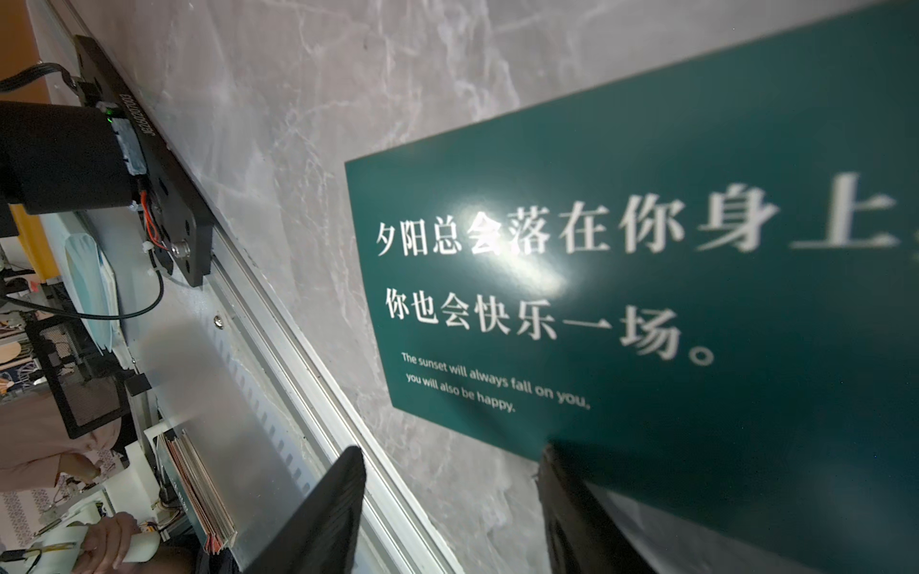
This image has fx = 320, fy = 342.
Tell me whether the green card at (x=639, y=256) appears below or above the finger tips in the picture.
In the picture, the green card at (x=639, y=256) is above the finger tips.
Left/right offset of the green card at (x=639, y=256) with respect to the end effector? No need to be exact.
Roughly 0.04 m right for the green card at (x=639, y=256).
